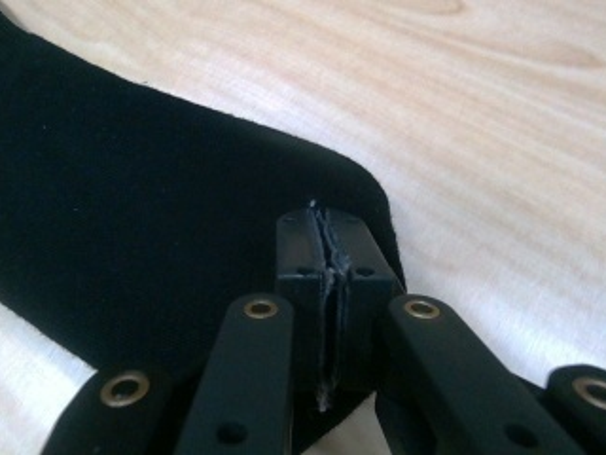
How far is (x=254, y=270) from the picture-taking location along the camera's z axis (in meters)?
0.10

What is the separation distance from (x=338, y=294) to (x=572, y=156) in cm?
9.9

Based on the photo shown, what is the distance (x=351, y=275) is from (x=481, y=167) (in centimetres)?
7.7

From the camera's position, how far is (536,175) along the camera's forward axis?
0.427 feet

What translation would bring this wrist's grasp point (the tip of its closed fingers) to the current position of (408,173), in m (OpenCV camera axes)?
(0.031, -0.023, 0.019)

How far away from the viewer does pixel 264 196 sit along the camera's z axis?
109 mm

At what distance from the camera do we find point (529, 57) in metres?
0.15

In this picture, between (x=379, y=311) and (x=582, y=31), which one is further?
(x=582, y=31)

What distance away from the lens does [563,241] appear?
0.398 feet

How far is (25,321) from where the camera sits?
0.10m

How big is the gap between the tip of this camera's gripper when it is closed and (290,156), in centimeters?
2.6

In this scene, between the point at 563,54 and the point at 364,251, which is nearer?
the point at 364,251

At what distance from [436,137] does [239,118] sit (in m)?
0.06

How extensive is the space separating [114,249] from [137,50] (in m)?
0.09

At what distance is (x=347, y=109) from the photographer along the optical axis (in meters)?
0.14

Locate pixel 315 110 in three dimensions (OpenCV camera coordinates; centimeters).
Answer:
(0.4, -4.0, 14.2)

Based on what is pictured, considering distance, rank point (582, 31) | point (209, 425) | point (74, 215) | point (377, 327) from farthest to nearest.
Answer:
point (582, 31)
point (74, 215)
point (377, 327)
point (209, 425)

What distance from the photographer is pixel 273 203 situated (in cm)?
10.8

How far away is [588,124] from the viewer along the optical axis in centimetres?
13.7

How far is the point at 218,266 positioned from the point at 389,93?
0.09m

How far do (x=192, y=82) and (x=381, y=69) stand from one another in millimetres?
69

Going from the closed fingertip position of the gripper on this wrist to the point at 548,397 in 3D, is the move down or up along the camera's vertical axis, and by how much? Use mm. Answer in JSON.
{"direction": "down", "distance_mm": 17}

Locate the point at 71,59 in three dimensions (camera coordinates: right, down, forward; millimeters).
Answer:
(-86, -62, 147)

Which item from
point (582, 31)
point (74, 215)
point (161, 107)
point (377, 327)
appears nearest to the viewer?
point (377, 327)

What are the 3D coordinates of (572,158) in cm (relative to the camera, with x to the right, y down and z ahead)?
(8.3, -2.1, 13.2)

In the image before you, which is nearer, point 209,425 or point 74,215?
point 209,425

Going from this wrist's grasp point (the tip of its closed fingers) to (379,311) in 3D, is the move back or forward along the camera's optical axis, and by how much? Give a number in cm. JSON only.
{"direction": "back", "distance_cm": 3.6}
